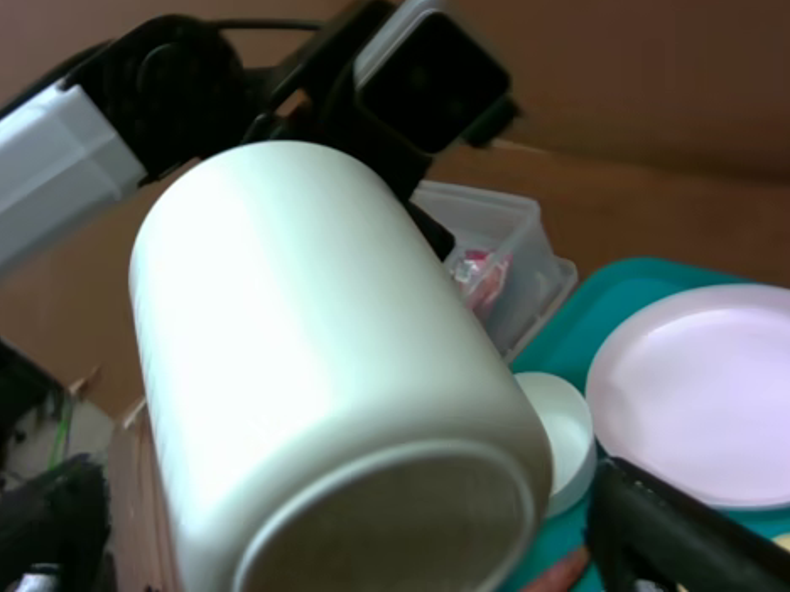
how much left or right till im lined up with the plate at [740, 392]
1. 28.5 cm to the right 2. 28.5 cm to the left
1
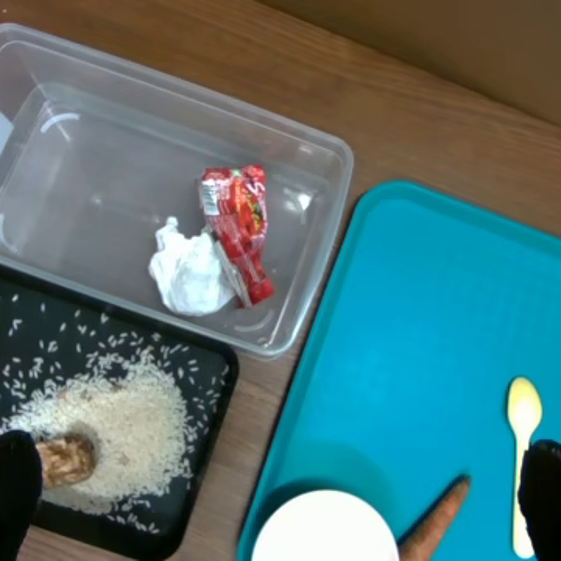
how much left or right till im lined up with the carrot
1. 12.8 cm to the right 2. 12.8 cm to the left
1
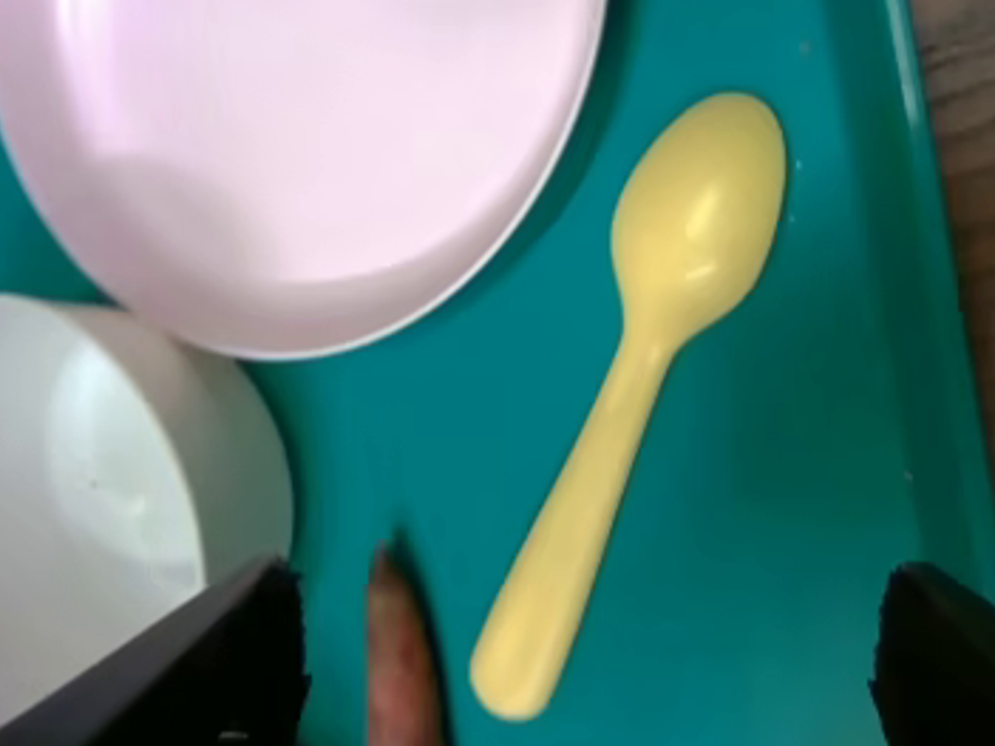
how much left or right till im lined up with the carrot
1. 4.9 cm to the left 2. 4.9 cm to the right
1
